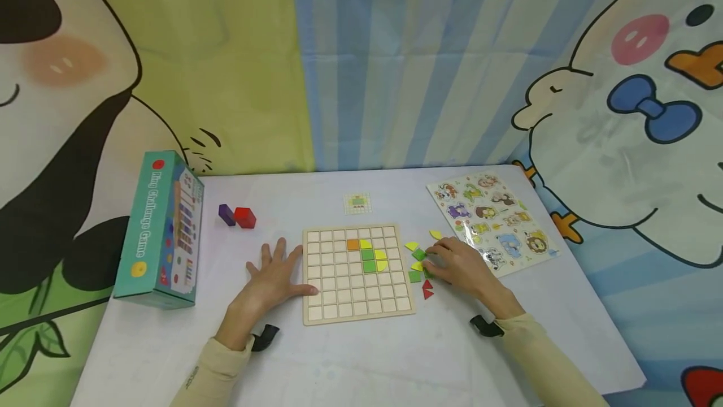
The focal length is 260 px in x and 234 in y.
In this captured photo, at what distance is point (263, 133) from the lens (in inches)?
23.66

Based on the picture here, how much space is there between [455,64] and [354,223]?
424mm

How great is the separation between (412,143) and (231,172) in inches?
18.76

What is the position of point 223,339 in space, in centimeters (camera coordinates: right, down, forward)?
(-20.5, 21.8, 38.3)

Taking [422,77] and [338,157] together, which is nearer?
[422,77]

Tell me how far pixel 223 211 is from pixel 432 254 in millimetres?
455

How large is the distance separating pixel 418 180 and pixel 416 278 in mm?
299

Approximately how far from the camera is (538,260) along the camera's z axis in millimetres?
618

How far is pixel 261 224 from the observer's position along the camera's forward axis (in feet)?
2.002

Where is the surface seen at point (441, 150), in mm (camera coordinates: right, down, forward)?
(207, -160, 711)

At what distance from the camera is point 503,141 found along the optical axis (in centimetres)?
71.6

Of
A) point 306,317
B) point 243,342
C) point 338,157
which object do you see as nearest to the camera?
point 243,342

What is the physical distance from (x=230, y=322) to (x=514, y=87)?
729 millimetres

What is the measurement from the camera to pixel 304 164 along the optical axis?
0.700m

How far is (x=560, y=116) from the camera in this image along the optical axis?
2.133ft

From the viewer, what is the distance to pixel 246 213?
575mm

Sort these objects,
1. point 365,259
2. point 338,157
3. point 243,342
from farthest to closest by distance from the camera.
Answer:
point 338,157
point 365,259
point 243,342

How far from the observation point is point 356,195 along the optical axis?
678 mm

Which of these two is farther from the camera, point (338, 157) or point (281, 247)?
point (338, 157)

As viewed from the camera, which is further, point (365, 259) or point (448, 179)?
point (448, 179)

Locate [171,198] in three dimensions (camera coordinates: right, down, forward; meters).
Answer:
(-0.350, -0.011, 0.481)

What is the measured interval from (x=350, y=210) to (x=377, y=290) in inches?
8.65

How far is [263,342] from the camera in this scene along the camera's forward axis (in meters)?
0.434
